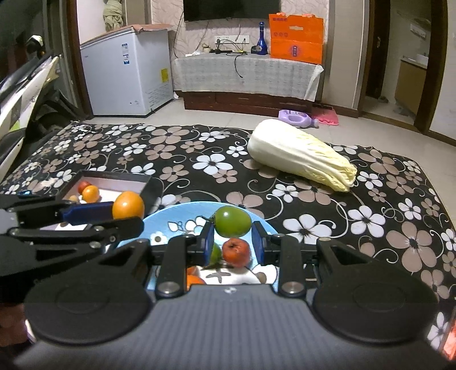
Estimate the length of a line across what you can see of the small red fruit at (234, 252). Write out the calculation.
Real span ≈ 3.0 cm
Edges: (222, 252), (250, 252)
Span in pixels = 250 − 222 = 28 px
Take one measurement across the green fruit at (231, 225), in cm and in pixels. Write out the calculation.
Real span ≈ 2.2 cm
Edges: (231, 206), (231, 237)
Span in pixels = 237 − 206 = 31 px
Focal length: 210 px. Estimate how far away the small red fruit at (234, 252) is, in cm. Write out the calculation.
Depth = focal length × real span / span in pixels = 210 × 3.0 / 28 = 22.5 cm
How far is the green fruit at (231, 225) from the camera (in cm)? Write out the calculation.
Depth = focal length × real span / span in pixels = 210 × 2.2 / 31 = 14.9 cm
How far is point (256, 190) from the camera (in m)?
0.353
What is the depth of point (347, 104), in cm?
181.3
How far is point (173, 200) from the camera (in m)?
0.334
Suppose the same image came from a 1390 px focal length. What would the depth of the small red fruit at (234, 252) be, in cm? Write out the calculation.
Depth = focal length × real span / span in pixels = 1390 × 3.0 / 28 = 148.9 cm
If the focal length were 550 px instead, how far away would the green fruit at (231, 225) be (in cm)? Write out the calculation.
Depth = focal length × real span / span in pixels = 550 × 2.2 / 31 = 39.0 cm
